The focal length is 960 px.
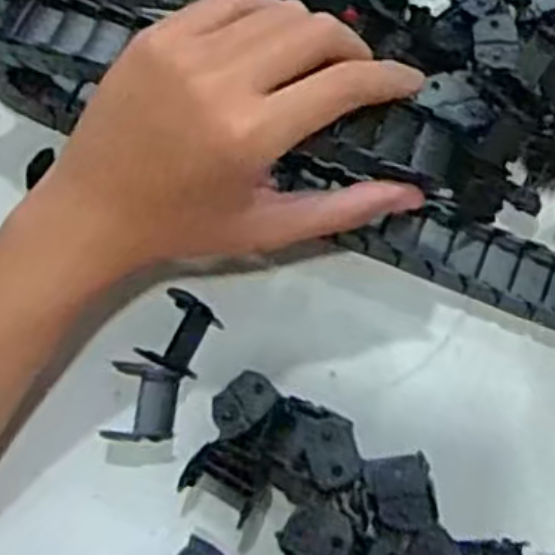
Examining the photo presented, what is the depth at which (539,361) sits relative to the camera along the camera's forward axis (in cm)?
41.8

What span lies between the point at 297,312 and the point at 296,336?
0.011 m

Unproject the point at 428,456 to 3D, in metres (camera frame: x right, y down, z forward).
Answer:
(0.065, 0.076, 0.415)

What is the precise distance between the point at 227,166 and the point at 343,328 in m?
0.127

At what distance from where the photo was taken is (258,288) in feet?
1.429

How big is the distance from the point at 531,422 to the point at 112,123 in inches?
8.49

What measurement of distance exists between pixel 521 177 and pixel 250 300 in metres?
0.139

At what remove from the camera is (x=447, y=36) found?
44.1cm

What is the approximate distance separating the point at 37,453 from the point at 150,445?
4.7cm

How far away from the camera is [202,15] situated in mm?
340

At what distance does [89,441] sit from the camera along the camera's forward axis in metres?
0.420

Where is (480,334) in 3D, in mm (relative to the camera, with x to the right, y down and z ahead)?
(90, 25, 424)

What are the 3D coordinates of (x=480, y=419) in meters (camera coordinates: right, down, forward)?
(0.088, 0.061, 0.416)

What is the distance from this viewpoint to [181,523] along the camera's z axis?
1.346 ft

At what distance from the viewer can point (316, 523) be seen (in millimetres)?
380

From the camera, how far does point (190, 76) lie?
0.324 meters

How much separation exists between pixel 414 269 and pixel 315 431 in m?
0.085

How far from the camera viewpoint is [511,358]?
420 millimetres
